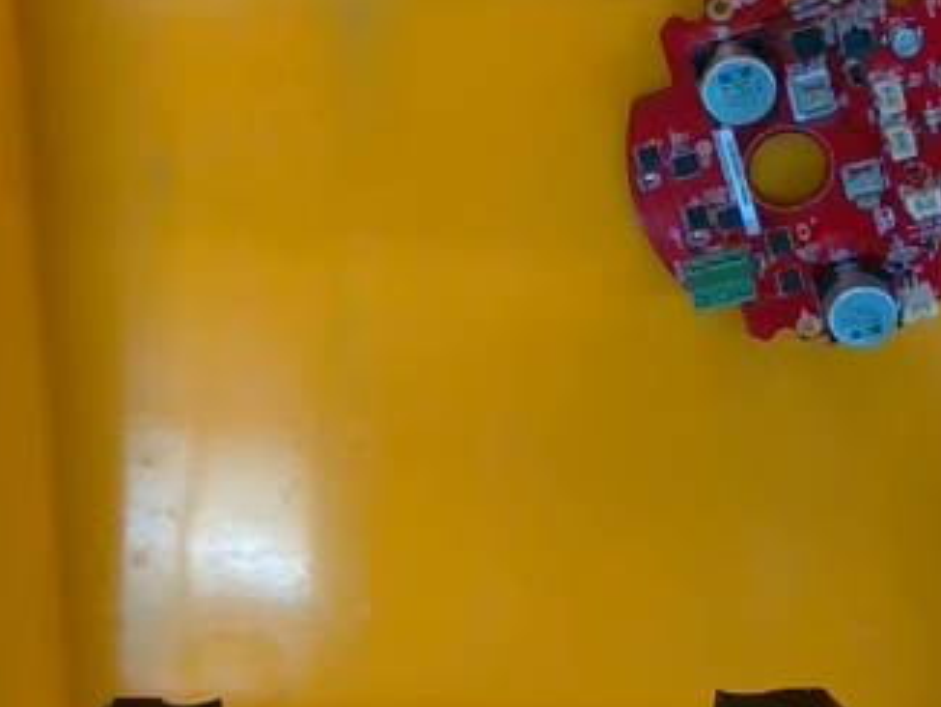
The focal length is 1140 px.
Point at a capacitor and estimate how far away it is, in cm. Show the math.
Position in the image: (733, 82)
Endpoints: (710, 60), (763, 113)
Span in the image = sqrt((763 - 710)**2 + (113 - 60)**2) = 75 px
Physical span ~ 1.7 cm
Distance from the camera = focal length * physical span / span in the image = 1140 * 1.7 / 75 = 25.8 cm
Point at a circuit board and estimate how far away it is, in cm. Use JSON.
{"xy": [916, 131], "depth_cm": 26.1}
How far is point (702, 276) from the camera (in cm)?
27.6
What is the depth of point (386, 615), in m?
0.319
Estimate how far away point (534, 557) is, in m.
0.314
